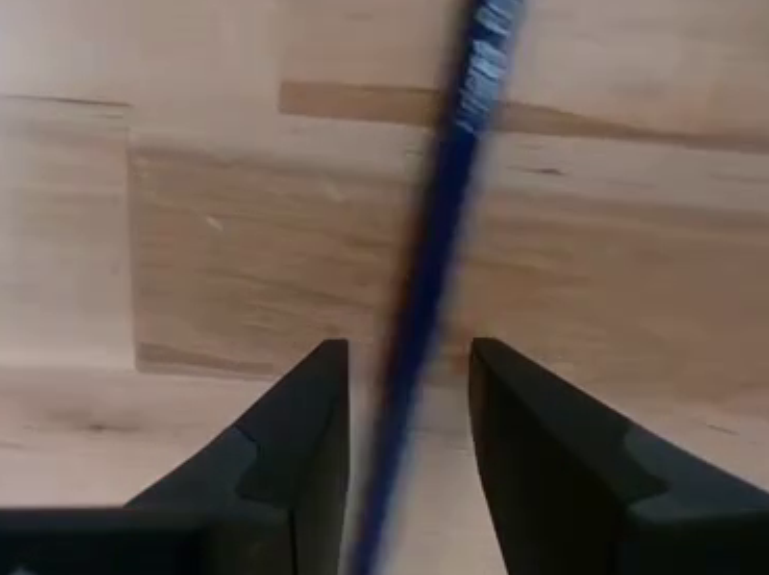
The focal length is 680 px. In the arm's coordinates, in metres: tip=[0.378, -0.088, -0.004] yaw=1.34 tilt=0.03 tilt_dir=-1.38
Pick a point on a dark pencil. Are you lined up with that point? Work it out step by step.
Dark pencil: pixel (455, 211)
Spot straight below the gripper: (417, 351)
Offset right in the image ≈ 0.005 m
Offset up in the image ≈ 0.025 m
Image right, in the arm's axes = (cos(yaw), sin(yaw)) = (cos(1.34), sin(1.34)) = (0.229, 0.973)
Image up, in the arm's axes = (-sin(yaw), cos(yaw)) = (-0.973, 0.229)
Move = offset right × image right + offset up × image up = 0.005 × (0.229, 0.973) + 0.025 × (-0.973, 0.229) = (-0.023, 0.011) m
Target = tip + move = (0.378, -0.088) + (-0.023, 0.011) = (0.355, -0.077) m
Distance to move = √((-0.023)² + 0.011²) = 0.025 m
Lined up (within 0.02 m)? 0.025 ≥ 0.02, so no
